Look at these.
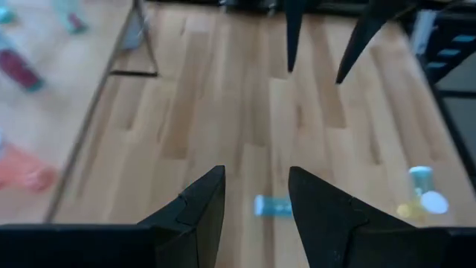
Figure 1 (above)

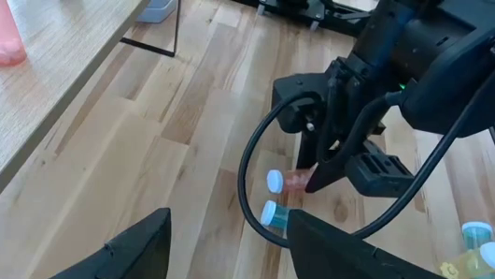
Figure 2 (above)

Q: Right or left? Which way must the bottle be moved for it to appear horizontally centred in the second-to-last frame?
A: Right.
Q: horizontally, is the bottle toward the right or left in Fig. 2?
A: Right.
